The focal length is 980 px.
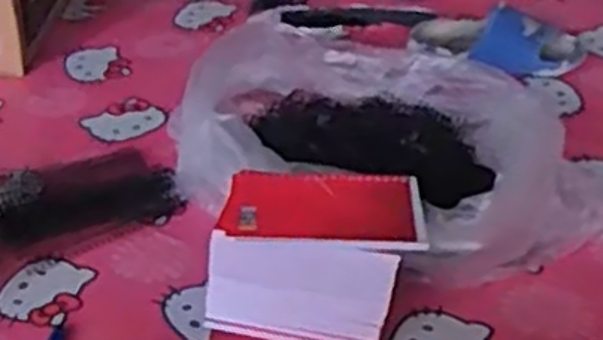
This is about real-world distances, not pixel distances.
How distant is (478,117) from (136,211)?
321 mm

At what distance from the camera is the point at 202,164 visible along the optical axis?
88.9 centimetres

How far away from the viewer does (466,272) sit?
823mm

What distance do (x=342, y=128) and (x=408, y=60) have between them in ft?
0.47

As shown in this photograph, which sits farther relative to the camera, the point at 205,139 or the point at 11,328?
the point at 205,139

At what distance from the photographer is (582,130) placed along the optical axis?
1027 mm

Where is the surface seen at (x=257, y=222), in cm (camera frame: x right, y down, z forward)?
(-3.2, 3.8, 71.4)

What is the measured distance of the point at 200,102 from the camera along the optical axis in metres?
0.92

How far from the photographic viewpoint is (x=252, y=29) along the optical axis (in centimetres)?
100.3

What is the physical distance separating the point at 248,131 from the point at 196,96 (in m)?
0.08

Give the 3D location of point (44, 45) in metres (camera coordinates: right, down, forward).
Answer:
(-0.311, -0.152, 1.171)

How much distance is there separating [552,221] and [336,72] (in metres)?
0.26

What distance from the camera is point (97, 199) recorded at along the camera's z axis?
929 millimetres

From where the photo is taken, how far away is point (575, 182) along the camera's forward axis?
87.0cm

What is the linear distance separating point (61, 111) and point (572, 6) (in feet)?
2.12

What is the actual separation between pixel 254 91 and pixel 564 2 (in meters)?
0.47

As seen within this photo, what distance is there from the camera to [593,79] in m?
1.10

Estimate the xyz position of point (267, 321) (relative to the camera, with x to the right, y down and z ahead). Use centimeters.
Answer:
(-2.6, 11.5, 74.5)

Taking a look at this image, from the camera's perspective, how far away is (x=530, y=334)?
77.4 cm
